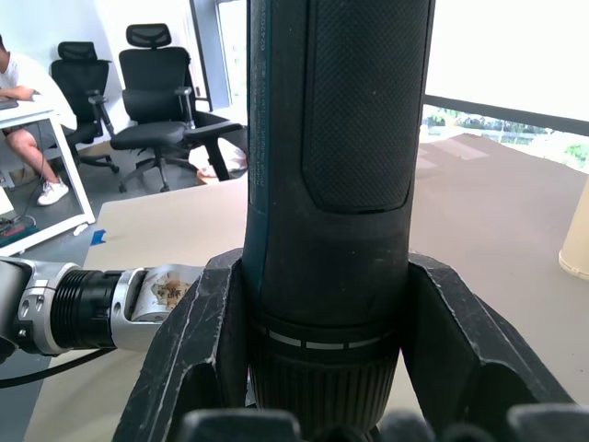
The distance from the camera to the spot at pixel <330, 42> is 0.059 m.
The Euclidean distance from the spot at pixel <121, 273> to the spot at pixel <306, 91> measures 0.266 m.
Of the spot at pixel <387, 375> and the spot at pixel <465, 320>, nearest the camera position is the spot at pixel <465, 320>.
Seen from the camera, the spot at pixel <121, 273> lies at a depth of 0.280 m.
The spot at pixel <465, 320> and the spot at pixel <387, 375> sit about 0.031 m from each other.
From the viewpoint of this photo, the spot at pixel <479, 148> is 0.741 m away.
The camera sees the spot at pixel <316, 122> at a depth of 0.062 m.
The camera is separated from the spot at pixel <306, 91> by 0.061 m.
